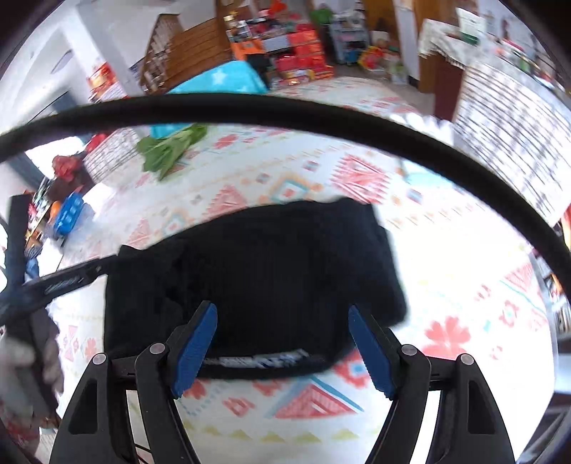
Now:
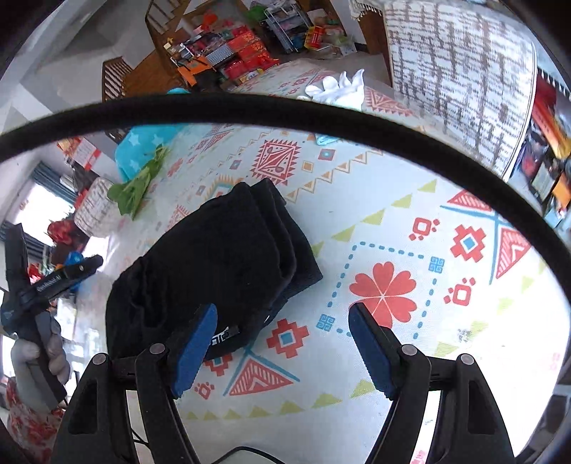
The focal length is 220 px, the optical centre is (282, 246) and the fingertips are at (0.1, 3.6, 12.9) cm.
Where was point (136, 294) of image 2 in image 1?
[172, 288]
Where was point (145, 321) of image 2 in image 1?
[182, 321]
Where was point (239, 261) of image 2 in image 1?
[328, 281]
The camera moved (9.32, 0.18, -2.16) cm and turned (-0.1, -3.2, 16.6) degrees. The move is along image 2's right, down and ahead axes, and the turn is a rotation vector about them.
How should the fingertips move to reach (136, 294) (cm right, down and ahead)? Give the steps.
Match in image 1: (172, 288)
Lens distortion: too large to triangulate
Depth ≈ 22.3 cm
Right of the camera ≈ -18.0 cm
Down from the camera ≈ 6.0 cm
Offset = (right, down, depth) - fingertips = (-18.0, 6.0, 22.3) - (0.1, 3.6, 12.9) = (-18.1, 2.4, 9.4) cm
Between the fingers? no
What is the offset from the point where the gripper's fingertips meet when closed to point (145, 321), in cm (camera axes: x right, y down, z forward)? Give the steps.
Match in image 1: (182, 321)
Lens distortion: too large to triangulate
Depth ≈ 20.4 cm
Right of the camera ≈ -15.5 cm
Down from the camera ≈ 8.5 cm
Offset = (right, down, depth) - fingertips = (-15.5, 8.5, 20.4) - (0.1, 3.6, 12.9) = (-15.6, 4.9, 7.5) cm
Between the fingers? no
